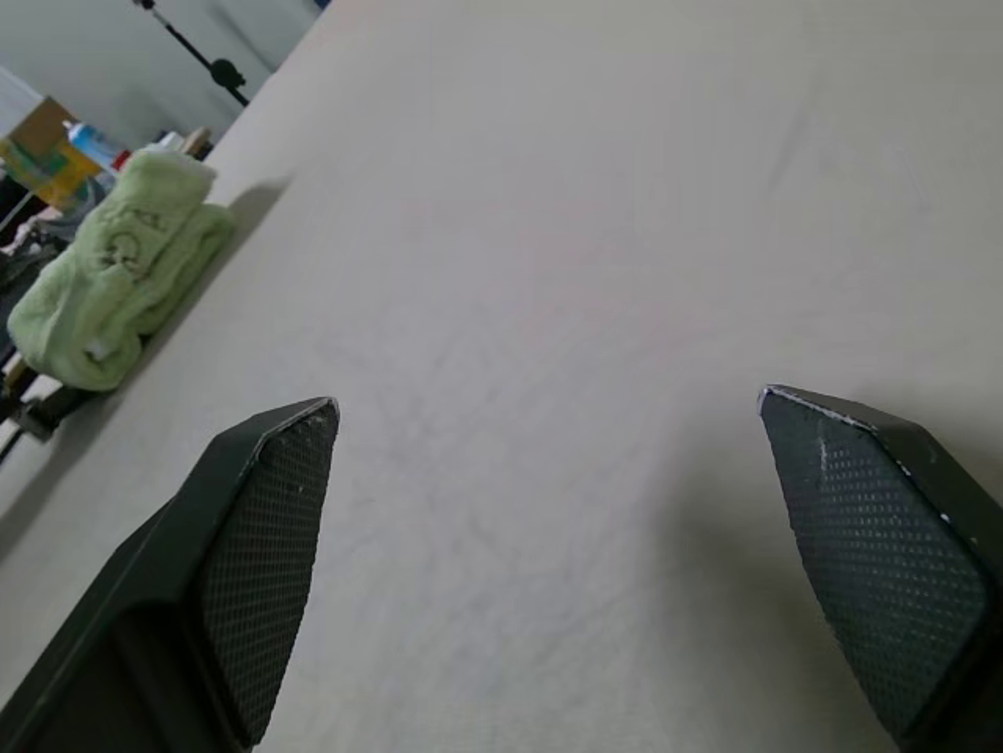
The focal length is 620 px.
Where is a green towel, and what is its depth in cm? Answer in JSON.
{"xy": [113, 289], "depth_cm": 35.8}
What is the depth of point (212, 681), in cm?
6.0
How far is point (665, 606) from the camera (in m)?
0.102
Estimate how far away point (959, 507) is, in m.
0.062
